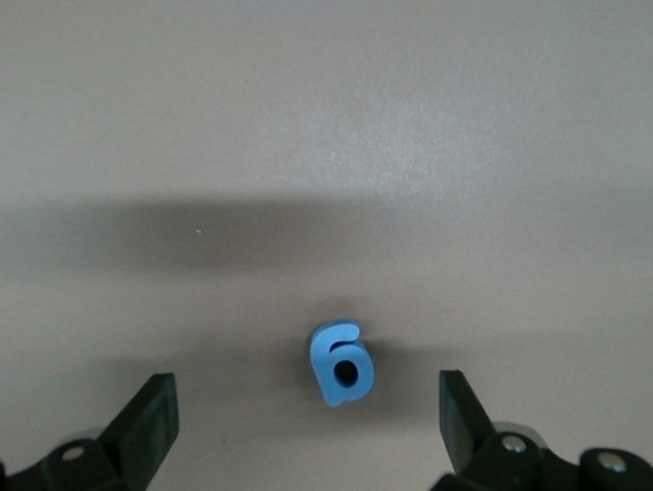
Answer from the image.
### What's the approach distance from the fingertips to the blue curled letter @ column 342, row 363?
26mm ahead.

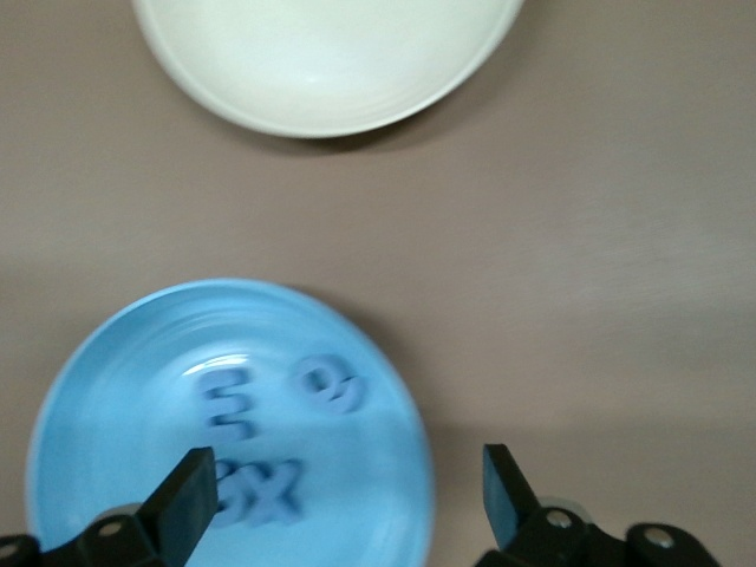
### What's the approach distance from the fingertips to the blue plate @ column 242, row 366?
81mm ahead.

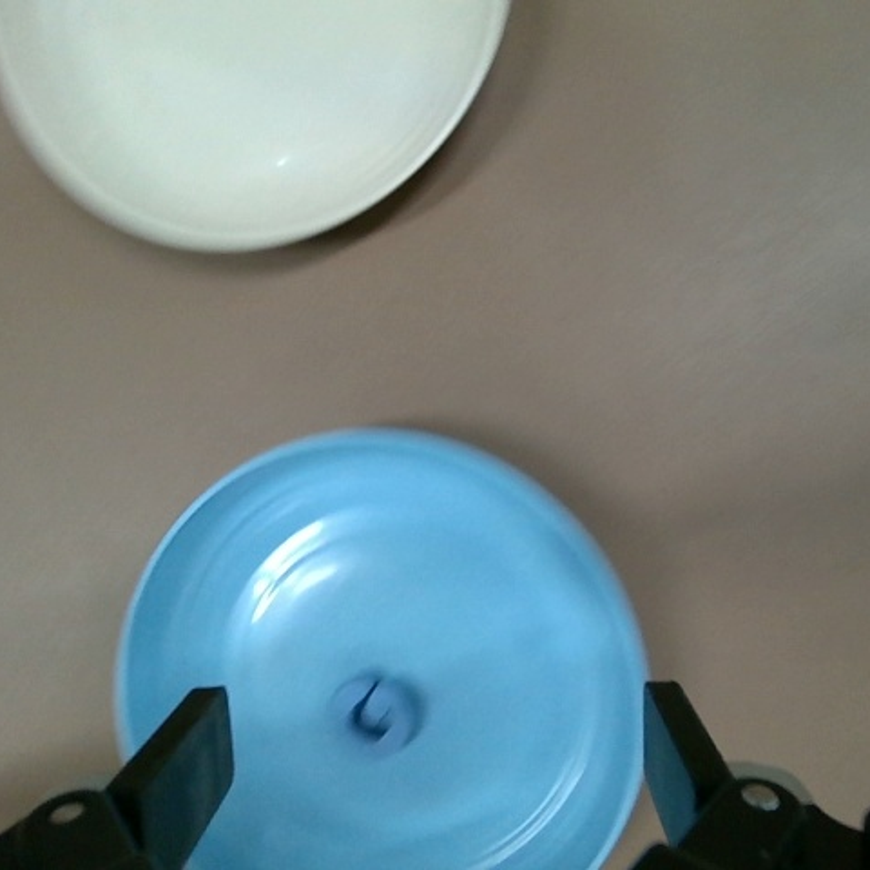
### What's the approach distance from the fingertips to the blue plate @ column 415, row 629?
112mm ahead.

